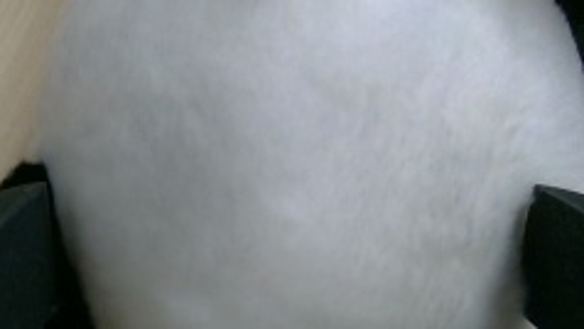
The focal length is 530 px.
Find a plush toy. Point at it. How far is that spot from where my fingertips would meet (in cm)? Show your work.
Where the fingertips would meet: pixel (283, 207), depth ≈ 11.4 cm
Plush toy: pixel (307, 197), depth ≈ 7.3 cm
Forward = object depth − fingertip depth = 7.3 − 11.4 = -4.1 cm
Right of the fingertips ≈ 0.0 cm
Down from the fingertips ≈ -0.4 cm
Total distance = √(forward² + right² + down²) = √((-4.1)² + 0.0² + (-0.4)²) = 4.1 cm
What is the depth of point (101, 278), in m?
0.085
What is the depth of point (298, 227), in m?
0.072
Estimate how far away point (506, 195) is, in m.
0.081
